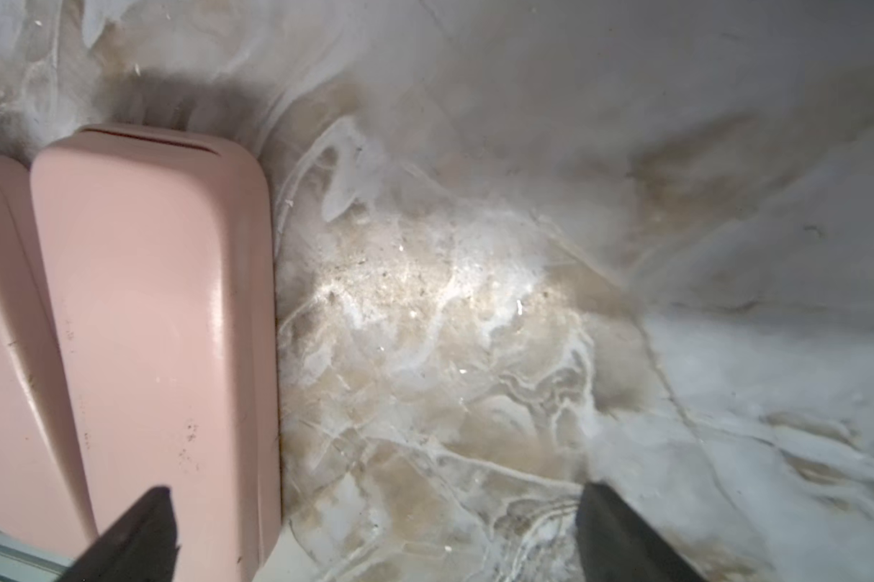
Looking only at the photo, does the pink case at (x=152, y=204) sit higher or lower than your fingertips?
In the photo, the pink case at (x=152, y=204) appears higher than the fingertips.

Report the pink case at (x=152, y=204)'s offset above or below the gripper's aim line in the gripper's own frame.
You'd move 3.8 cm up.

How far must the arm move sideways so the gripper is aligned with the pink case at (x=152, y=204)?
That's 6.1 cm to the left.

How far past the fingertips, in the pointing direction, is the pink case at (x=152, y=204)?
Looks like 5.5 cm.

